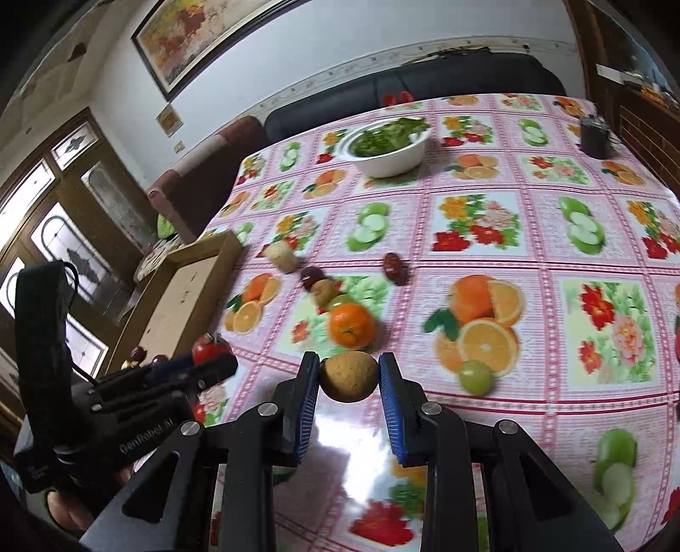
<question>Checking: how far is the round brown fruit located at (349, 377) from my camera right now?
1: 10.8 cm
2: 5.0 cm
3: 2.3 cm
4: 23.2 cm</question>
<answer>1</answer>
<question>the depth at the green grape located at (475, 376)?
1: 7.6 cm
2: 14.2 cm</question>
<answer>2</answer>
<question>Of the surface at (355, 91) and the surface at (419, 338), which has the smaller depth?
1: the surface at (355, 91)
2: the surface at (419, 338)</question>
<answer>2</answer>
